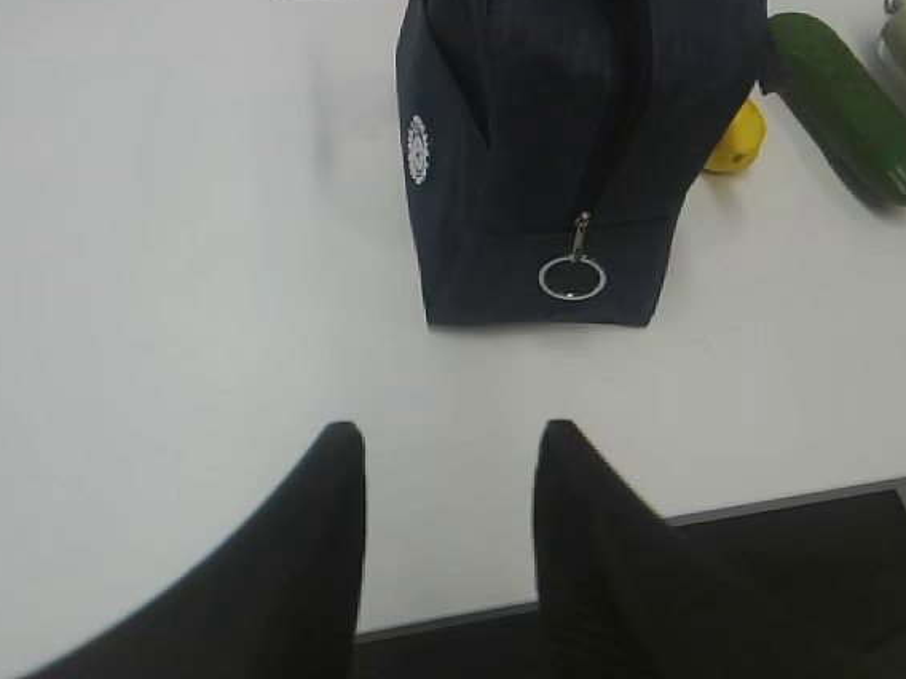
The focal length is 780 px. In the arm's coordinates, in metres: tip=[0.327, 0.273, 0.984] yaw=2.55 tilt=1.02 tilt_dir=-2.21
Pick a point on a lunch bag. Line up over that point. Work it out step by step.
Lunch bag: pixel (563, 104)
Going straight down, the gripper lands: below the picture
Gap right in the picture ≈ 0.053 m
Gap up in the picture ≈ 0.186 m
Picture right, in the arm's axes = (cos(yaw), sin(yaw)) = (cos(2.55), sin(2.55)) = (-0.830, 0.558)
Picture up, in the arm's axes = (-sin(yaw), cos(yaw)) = (-0.558, -0.830)
Move = gap right × picture right + gap up × picture up = 0.053 × (-0.830, 0.558) + 0.186 × (-0.558, -0.830) = (-0.148, -0.125) m
New position = tip + move = (0.327, 0.273) + (-0.148, -0.125) = (0.179, 0.148) m
Distance to move = √((-0.148)² + (-0.125)²) = 0.194 m
Lined up already (within 0.02 m)? 0.194 ≥ 0.02, so no
